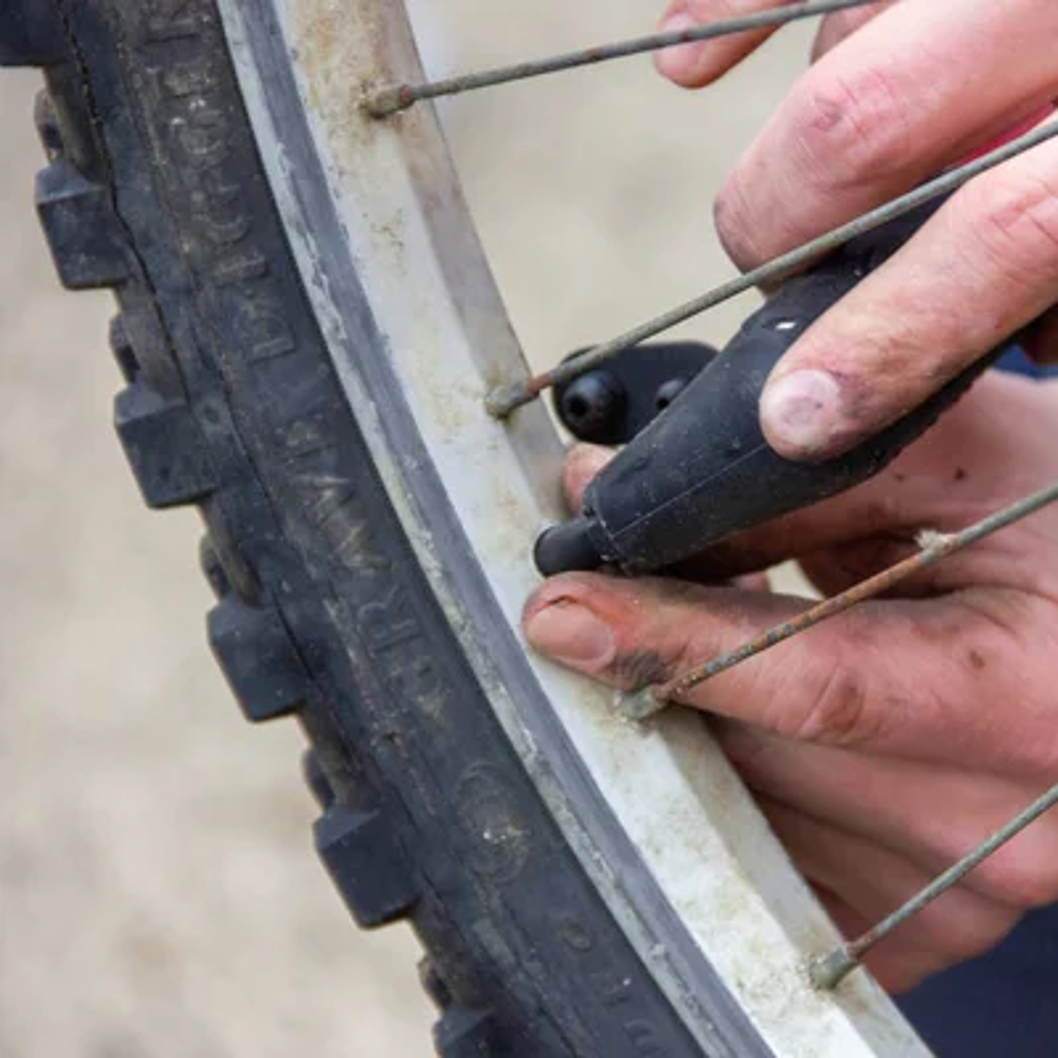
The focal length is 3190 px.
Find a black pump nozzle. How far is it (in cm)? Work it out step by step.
Location: (726, 440)
Endpoints: (546, 572), (927, 212)
Size in pixels = sqrt((927 - 546)^2 + (572 - 212)^2) = 524 px
Actual size: about 7.5 cm
Depth = focal length * actual size / size in pixels = 3190 * 7.5 / 524 = 45.7 cm
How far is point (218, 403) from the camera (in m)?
0.47
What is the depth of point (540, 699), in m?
0.48
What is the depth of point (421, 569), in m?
0.48
